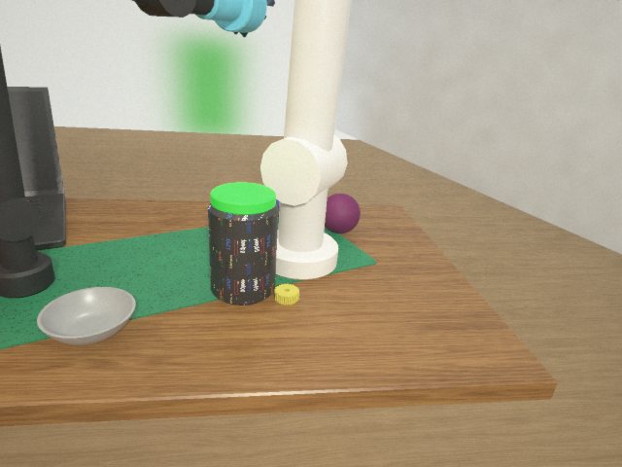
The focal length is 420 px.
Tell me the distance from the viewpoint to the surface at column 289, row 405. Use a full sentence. Along the camera's viewing axis, the surface at column 289, row 405 is 42.5 centimeters out.
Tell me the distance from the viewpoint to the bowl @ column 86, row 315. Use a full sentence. Along the camera's viewing axis, the bowl @ column 86, row 315 is 49.6 centimeters out.
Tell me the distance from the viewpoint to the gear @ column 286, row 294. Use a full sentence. Along the camera's viewing axis, the gear @ column 286, row 294 is 55.6 centimeters out.
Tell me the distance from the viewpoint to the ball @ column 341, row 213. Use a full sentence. Along the camera's viewing axis, the ball @ column 341, row 213 is 72.7 centimeters out.
